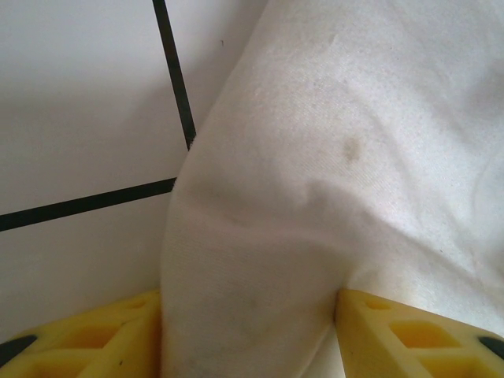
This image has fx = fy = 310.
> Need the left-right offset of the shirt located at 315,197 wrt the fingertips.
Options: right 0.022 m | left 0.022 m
right 0.022 m
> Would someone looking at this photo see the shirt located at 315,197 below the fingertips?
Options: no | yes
no
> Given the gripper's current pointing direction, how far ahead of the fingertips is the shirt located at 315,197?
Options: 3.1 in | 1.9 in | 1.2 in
1.2 in
